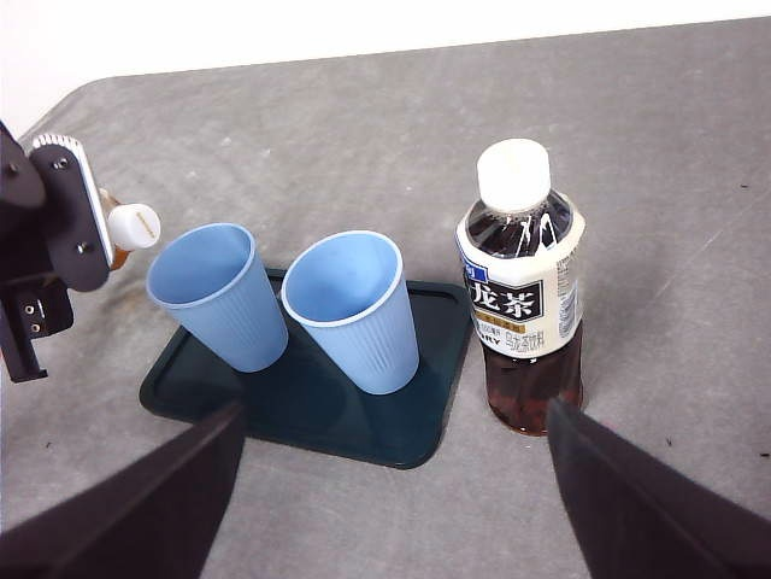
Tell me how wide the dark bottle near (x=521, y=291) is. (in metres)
0.05 metres
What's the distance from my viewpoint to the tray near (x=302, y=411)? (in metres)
0.41 metres
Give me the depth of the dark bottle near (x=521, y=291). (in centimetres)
25 centimetres
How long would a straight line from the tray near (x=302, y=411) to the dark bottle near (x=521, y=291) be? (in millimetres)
226 millimetres
